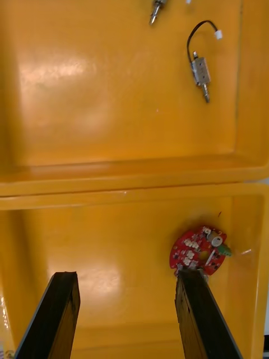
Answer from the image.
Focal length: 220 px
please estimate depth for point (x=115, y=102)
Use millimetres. 279
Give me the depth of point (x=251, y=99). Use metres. 0.261
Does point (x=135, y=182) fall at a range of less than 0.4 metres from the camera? yes
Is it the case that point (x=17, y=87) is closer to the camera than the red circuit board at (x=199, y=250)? yes
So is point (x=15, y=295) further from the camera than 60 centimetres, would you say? no
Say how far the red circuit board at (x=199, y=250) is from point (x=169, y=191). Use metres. 0.132
